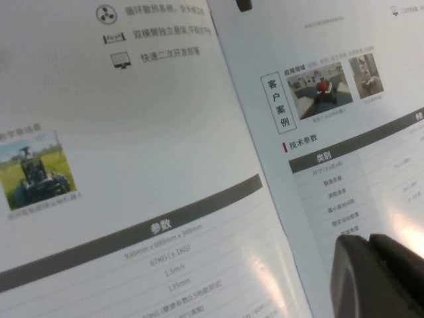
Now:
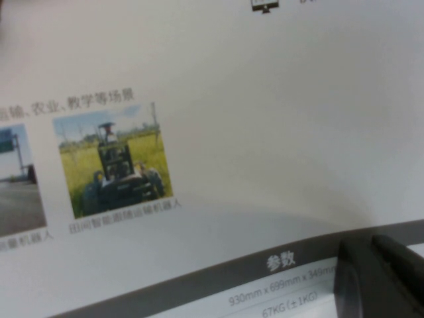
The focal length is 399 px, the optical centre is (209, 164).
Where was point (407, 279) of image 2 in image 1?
on the gripper
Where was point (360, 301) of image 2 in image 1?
on the gripper
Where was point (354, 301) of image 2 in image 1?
on the gripper
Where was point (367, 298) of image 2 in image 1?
on the gripper
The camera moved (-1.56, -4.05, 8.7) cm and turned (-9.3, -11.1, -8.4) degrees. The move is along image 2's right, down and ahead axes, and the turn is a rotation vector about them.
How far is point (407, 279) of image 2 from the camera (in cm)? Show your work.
Same point in image 1: it moves with the camera, so can't triangulate
Estimated depth ≈ 8.9 cm
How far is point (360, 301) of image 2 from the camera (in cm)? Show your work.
Same point in image 1: it moves with the camera, so can't triangulate
Estimated depth ≈ 8.7 cm
